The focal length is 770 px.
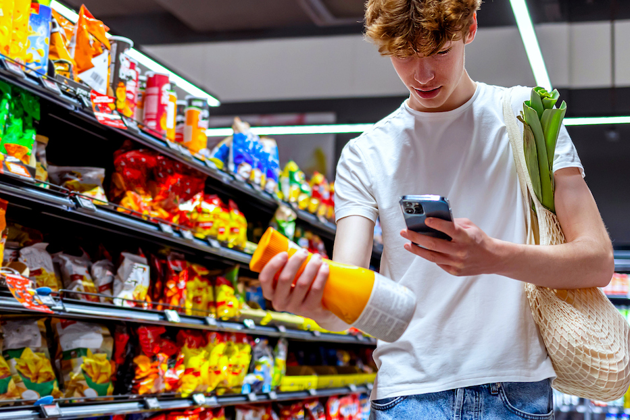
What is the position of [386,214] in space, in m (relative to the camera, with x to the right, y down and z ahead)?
(0.15, 0.01, 1.60)

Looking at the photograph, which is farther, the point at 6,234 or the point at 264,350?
the point at 264,350

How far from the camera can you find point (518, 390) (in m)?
1.40

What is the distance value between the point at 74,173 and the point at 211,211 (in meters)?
0.88

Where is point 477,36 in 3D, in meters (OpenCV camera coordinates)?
(1.93, -2.06, 9.01)

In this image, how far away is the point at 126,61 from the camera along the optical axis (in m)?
3.42

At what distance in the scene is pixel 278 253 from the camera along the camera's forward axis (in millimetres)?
1198

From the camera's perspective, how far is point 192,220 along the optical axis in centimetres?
383

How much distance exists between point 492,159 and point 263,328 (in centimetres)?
303

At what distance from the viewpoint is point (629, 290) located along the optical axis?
8.81 m

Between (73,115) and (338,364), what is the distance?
3.34 meters

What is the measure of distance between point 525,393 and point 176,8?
28.7ft

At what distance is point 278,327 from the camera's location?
4.59m

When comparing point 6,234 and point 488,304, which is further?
point 6,234

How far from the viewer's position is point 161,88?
3545 mm

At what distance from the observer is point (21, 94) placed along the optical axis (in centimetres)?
280

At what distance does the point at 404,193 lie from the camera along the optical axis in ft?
5.20

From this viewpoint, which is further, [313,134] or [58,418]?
[313,134]

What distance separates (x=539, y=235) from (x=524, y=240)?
2.5 inches

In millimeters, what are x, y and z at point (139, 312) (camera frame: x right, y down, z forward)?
(-728, 428, 3302)

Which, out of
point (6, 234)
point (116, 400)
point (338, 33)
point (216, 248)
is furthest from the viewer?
point (338, 33)

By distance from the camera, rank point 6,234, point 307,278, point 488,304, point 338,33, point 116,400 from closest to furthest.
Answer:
point 307,278 < point 488,304 < point 6,234 < point 116,400 < point 338,33

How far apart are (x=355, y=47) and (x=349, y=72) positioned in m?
0.34
